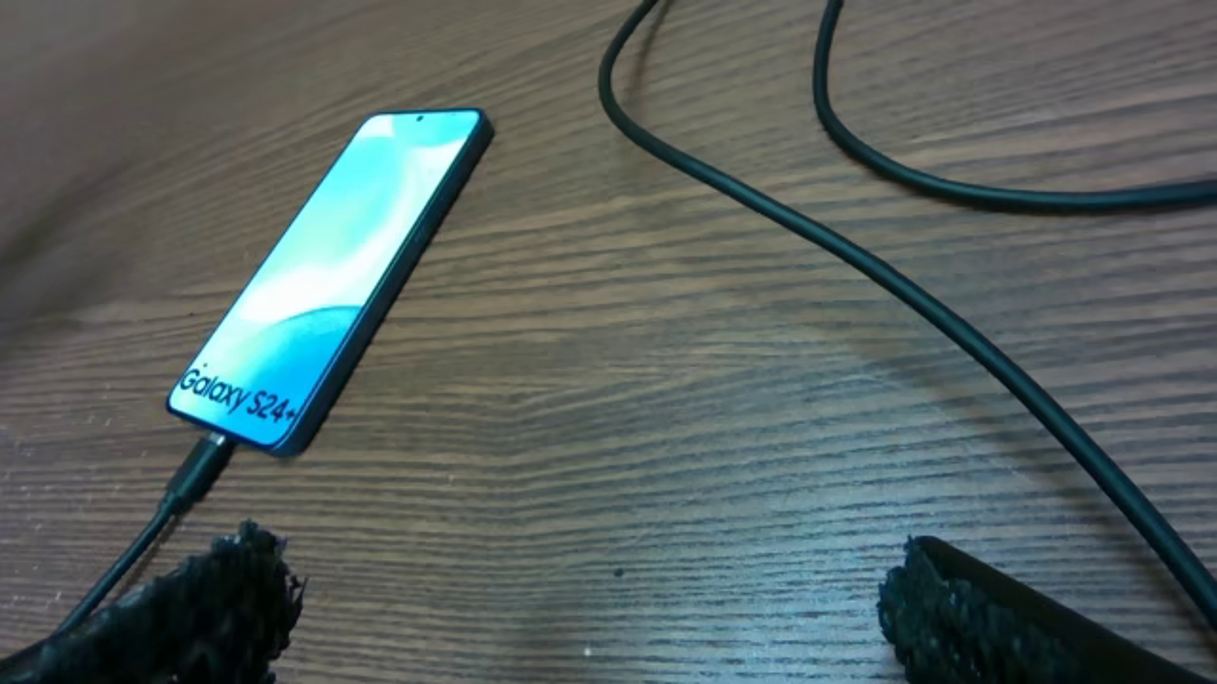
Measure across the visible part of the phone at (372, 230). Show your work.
Actual size ≈ 15.6 cm
Edge pixels: (227, 434), (459, 109)
Size in the image = sqrt((459 - 227)^2 + (434 - 109)^2) = 399 px
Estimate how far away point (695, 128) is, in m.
0.220
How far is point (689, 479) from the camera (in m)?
0.154
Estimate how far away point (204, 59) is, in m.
0.436
